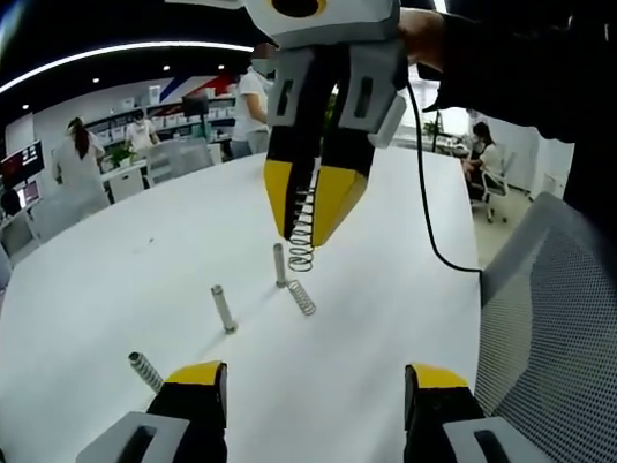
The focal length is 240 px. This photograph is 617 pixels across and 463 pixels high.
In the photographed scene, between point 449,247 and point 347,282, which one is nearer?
point 347,282

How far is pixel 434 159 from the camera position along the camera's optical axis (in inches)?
52.19

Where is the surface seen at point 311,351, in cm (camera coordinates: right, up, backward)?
(0.2, -11.5, -21.4)

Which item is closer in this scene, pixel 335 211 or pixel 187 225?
pixel 335 211

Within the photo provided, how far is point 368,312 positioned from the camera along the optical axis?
0.257m

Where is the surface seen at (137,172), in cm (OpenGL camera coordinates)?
(-192.8, 71.5, -221.8)

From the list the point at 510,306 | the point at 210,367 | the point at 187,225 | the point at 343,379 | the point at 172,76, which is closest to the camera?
the point at 210,367

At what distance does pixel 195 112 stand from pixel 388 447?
4.405 m

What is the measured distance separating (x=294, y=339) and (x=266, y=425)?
0.317ft

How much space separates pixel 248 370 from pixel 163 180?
2.858 m

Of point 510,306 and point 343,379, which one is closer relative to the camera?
point 343,379

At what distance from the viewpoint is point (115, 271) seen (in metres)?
0.347

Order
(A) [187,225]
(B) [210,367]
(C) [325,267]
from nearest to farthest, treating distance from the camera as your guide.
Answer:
(B) [210,367] → (C) [325,267] → (A) [187,225]

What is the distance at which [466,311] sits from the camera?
0.240 meters

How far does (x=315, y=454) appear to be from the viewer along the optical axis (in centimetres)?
12.2

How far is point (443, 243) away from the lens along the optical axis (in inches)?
15.35

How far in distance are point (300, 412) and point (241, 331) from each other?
0.369 ft

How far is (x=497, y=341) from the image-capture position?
19.1cm

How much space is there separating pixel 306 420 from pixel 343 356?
2.92 inches

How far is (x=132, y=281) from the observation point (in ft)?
1.046

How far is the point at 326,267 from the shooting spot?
0.341 metres

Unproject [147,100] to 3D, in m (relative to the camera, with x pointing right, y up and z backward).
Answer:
(-3.460, 2.887, -3.831)

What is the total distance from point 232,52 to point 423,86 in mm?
4344
